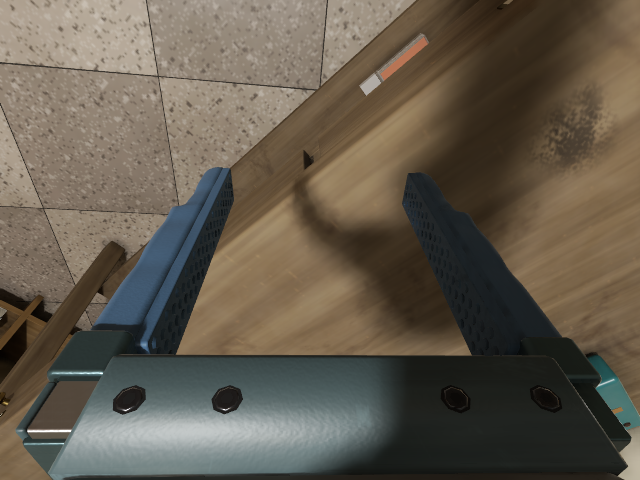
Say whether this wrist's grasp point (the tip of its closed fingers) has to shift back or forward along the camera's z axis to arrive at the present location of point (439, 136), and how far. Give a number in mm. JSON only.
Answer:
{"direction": "forward", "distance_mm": 111}

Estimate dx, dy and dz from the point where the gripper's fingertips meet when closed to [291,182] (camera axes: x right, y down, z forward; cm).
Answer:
(-2.6, -2.7, 15.6)

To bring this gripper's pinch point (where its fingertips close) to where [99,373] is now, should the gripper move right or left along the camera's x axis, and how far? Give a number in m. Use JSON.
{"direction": "left", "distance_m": 0.042}

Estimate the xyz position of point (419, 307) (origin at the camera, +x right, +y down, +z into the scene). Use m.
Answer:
(0.110, 0.075, 0.390)

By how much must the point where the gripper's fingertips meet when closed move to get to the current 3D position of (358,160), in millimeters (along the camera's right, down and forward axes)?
(32, -39, 120)

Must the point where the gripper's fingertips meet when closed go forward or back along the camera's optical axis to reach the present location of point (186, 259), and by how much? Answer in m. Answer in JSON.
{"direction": "back", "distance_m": 0.064}

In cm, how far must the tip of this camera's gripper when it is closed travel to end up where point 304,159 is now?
24.2

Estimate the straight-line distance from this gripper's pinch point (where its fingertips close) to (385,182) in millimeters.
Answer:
146

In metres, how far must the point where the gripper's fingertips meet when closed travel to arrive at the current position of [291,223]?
0.154

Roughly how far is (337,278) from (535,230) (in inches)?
7.71

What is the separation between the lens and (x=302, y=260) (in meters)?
0.343

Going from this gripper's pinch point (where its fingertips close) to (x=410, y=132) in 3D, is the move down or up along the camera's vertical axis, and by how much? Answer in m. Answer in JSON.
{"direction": "up", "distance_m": 0.059}

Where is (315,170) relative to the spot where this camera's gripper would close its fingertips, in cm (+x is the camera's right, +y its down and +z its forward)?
(-0.4, -3.4, 13.4)

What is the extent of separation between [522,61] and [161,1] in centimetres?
100.3

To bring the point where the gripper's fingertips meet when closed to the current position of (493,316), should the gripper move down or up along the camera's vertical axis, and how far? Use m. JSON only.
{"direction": "down", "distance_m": 0.044}

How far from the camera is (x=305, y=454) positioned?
0.162ft

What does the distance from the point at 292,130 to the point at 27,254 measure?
1.189 meters

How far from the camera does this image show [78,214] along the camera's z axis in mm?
1266

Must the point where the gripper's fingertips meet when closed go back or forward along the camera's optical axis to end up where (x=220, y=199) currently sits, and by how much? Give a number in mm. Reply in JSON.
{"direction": "back", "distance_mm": 25}

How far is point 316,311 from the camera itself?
1.263ft
